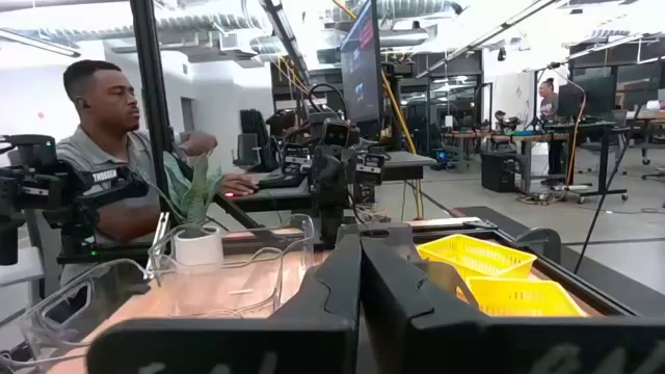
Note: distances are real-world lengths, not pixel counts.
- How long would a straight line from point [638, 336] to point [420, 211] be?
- 1.53 m
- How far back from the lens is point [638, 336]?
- 0.04 m
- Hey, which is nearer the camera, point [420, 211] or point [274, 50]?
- point [420, 211]
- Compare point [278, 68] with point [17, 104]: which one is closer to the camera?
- point [17, 104]
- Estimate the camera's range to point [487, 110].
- 5.54 m
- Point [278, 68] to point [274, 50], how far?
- 0.38 m
